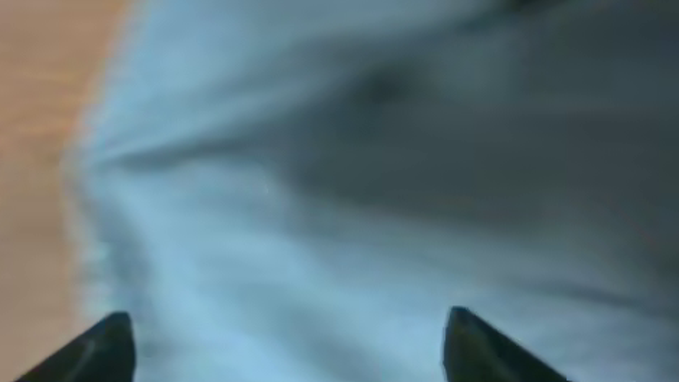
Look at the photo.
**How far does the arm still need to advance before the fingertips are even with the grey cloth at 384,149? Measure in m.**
0.113 m.

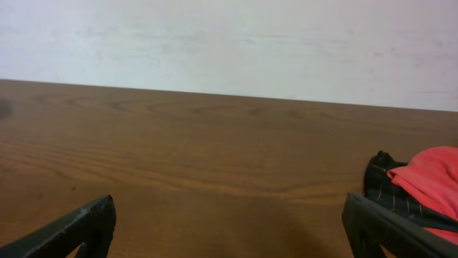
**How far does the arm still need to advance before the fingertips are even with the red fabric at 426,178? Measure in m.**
0.195 m.

